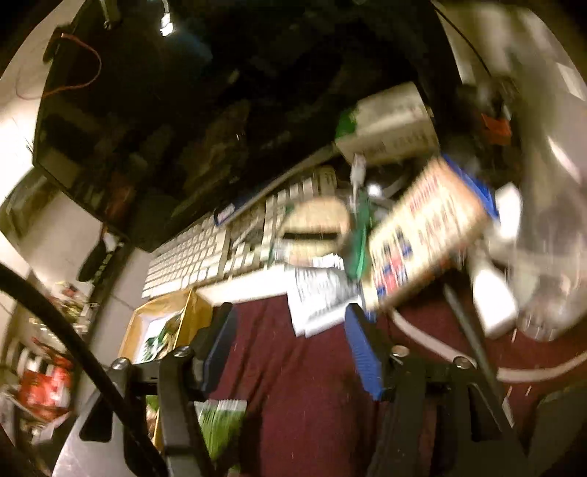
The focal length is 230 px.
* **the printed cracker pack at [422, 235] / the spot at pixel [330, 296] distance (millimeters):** 89
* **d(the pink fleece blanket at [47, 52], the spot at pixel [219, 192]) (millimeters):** No pink fleece blanket in view.
